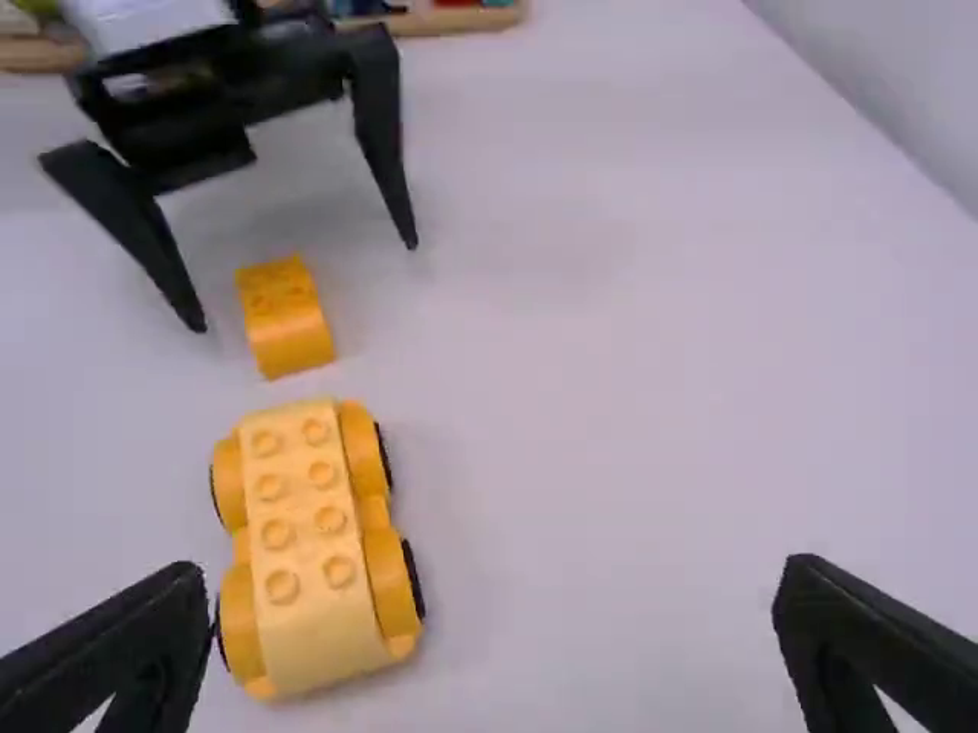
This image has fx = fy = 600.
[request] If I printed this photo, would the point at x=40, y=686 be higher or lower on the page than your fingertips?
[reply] lower
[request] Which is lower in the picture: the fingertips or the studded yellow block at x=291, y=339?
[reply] the fingertips
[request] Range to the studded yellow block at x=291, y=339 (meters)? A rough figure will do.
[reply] 0.25 m
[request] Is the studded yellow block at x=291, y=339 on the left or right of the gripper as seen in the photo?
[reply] left
